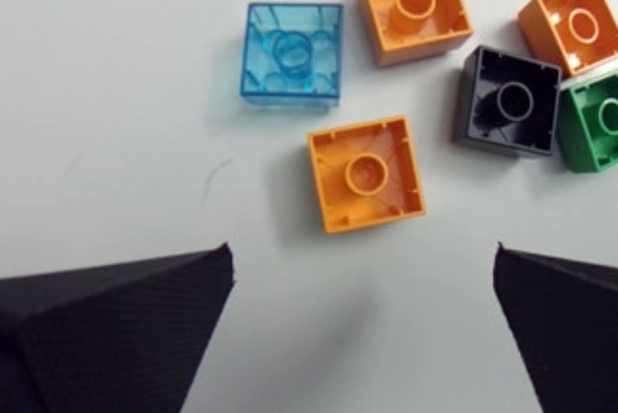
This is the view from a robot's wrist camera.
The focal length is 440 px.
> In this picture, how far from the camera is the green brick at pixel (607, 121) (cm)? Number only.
14.7
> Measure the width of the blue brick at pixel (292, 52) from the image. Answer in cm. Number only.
3.2
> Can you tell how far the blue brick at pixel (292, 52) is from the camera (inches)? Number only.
5.4
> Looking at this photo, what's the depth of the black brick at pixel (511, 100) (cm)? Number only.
14.5
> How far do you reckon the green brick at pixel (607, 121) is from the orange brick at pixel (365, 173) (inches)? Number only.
3.7
